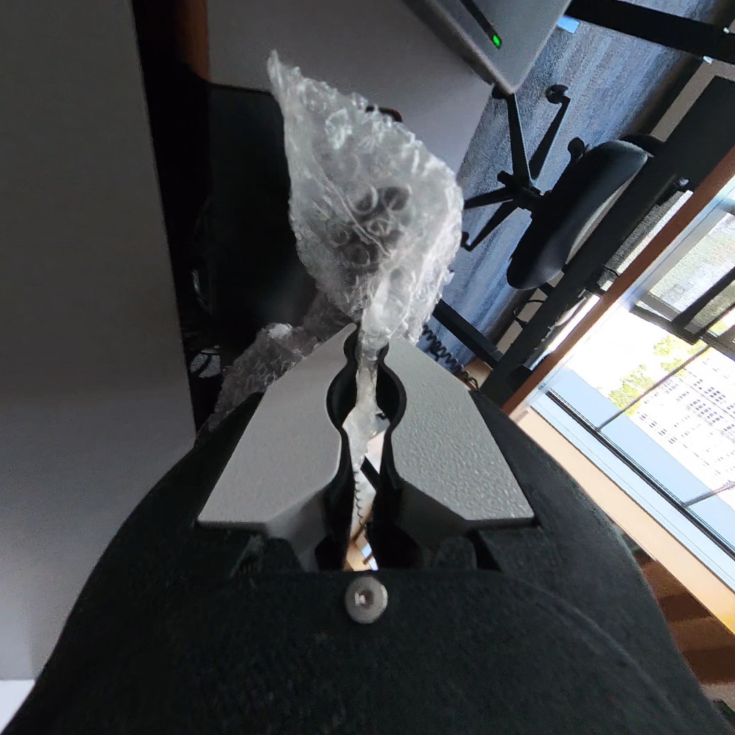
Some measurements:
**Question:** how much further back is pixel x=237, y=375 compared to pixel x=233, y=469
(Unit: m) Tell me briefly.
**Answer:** 0.10 m farther.

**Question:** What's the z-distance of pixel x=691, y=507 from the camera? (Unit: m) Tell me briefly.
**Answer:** That's 2.84 m.

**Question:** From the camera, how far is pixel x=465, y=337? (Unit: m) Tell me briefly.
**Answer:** Estimated at 1.52 m.

